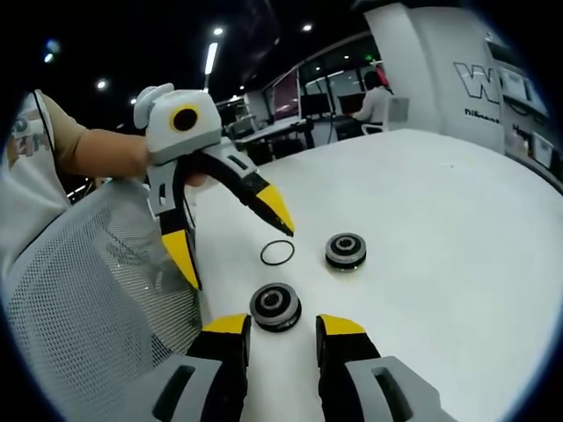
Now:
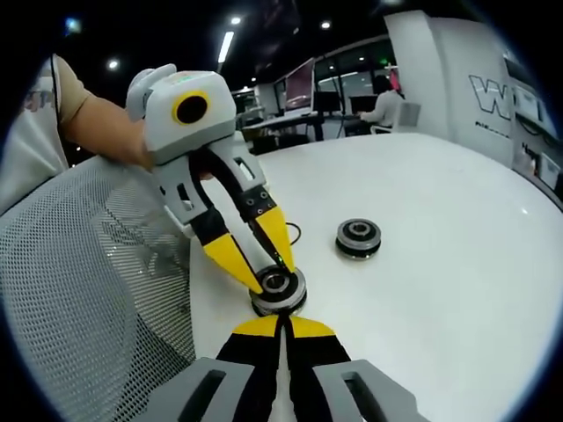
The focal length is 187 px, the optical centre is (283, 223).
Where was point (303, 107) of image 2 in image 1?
[291, 116]
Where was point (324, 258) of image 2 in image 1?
[315, 272]
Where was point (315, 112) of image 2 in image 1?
[303, 120]
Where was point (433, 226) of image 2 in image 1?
[421, 230]
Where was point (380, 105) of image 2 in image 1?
[368, 103]
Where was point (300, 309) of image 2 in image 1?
[296, 322]
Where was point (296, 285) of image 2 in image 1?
[289, 301]
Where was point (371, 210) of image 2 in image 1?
[360, 220]
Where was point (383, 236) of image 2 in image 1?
[369, 246]
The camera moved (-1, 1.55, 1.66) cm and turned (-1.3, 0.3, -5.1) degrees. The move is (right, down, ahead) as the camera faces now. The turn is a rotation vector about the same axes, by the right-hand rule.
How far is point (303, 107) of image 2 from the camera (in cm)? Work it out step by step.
In image 1: (291, 116)
Lens distortion: too large to triangulate
Estimated depth ≈ 63.6 cm
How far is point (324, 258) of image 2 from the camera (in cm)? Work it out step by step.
In image 1: (315, 272)
Lens distortion: small
Corrected for the turn = (315, 272) rotated by (1.3, -0.3, 5.1) degrees = (310, 270)
Parallax in x = 310 - 324 = -14 px
Pixels from centre = 310 - 283 = 27 px
Depth = (focal length · move right - pixels from centre · move ahead) / parallax = (187 · (-1) - 27 · 1.66) / (-14) = (-187 - 44.82) / (-14) = -231.82 / (-14) = 16.6 cm
